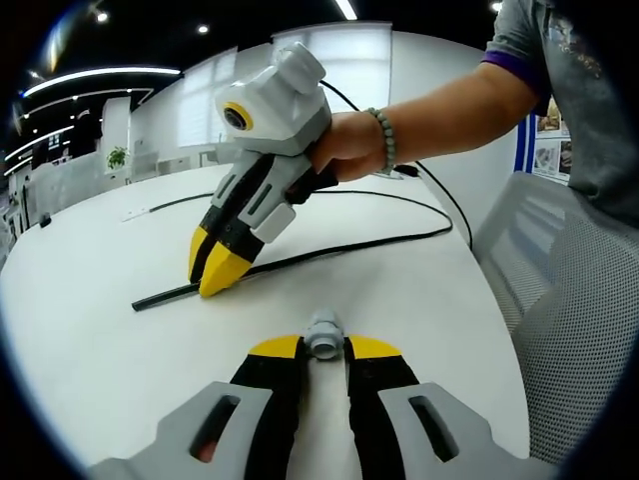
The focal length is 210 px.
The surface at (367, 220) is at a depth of 37.3cm.
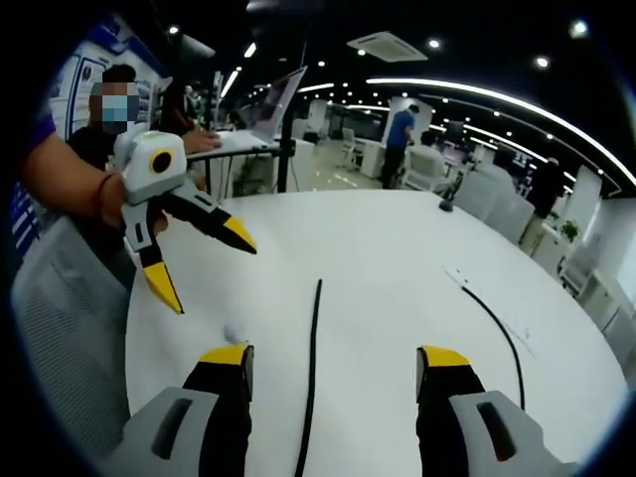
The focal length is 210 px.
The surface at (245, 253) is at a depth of 35.7cm.
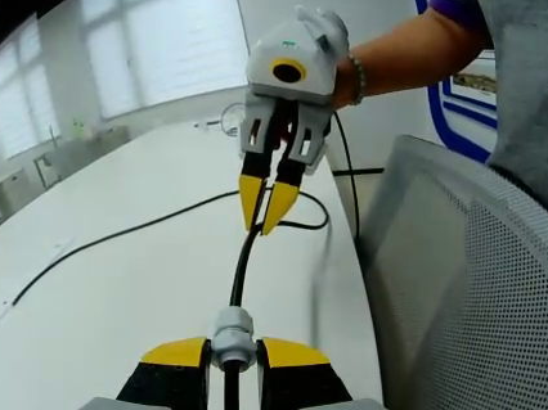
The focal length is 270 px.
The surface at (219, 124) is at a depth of 157.8cm.
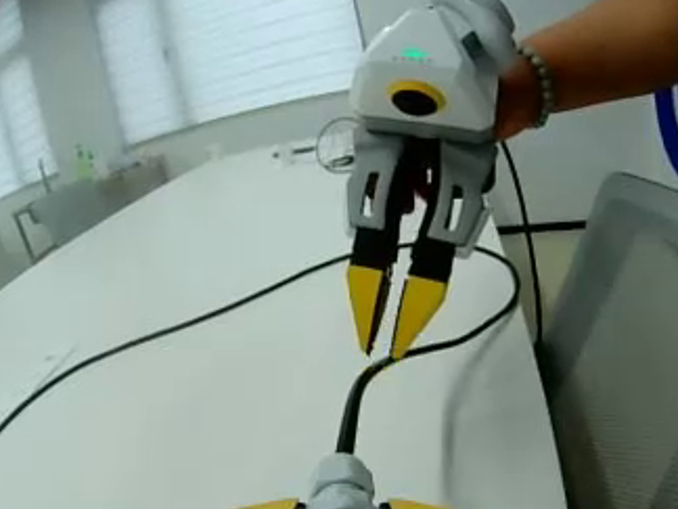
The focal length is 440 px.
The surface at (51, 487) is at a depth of 29.7cm.
